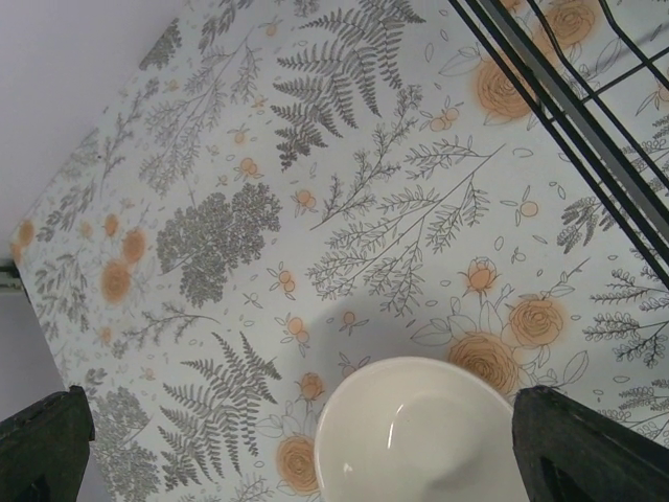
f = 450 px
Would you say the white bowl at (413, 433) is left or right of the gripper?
Right
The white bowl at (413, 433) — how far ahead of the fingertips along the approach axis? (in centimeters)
13.3 cm
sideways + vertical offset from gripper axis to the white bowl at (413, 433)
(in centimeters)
7.2 cm right, 14.7 cm down
